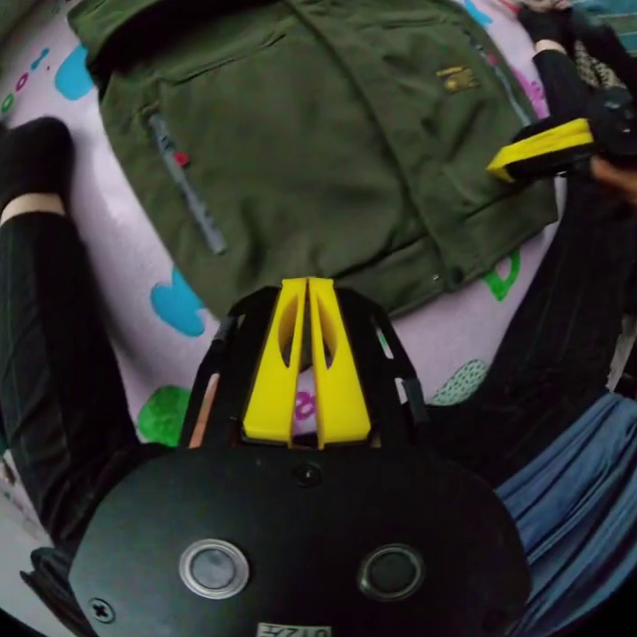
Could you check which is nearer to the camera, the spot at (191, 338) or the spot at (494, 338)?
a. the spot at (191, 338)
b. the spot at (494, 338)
a
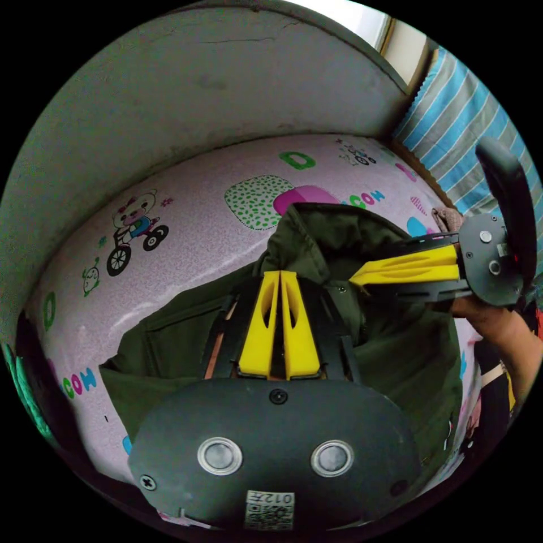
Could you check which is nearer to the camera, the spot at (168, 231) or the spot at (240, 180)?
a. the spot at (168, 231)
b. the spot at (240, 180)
a
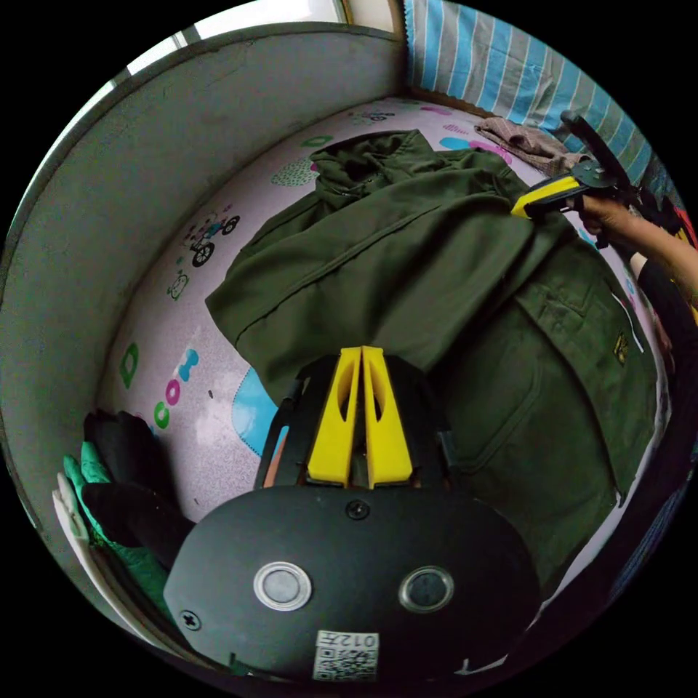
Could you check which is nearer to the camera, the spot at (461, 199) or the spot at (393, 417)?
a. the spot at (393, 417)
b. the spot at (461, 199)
a
